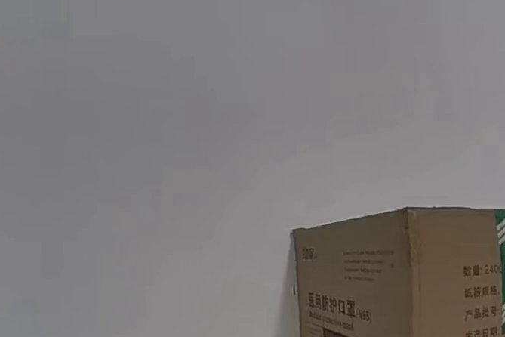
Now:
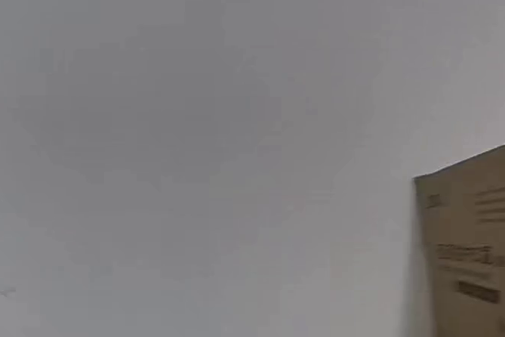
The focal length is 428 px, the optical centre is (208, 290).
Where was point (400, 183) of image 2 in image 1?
[280, 234]
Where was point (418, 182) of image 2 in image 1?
[296, 235]
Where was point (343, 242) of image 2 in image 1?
[221, 283]
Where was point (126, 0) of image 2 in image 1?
[51, 23]
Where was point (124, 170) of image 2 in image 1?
[21, 192]
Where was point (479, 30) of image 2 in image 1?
[377, 99]
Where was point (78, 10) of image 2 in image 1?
[3, 25]
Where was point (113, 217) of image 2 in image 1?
[6, 238]
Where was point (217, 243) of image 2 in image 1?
[102, 274]
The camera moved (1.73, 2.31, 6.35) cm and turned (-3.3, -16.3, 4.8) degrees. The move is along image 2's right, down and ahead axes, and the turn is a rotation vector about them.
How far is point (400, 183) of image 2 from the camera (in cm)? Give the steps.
Same point in image 1: (280, 234)
Lens distortion: too large to triangulate
Depth ≈ 110.9 cm
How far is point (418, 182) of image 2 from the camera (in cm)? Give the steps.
Same point in image 1: (296, 235)
Lens distortion: too large to triangulate
Depth ≈ 108.2 cm
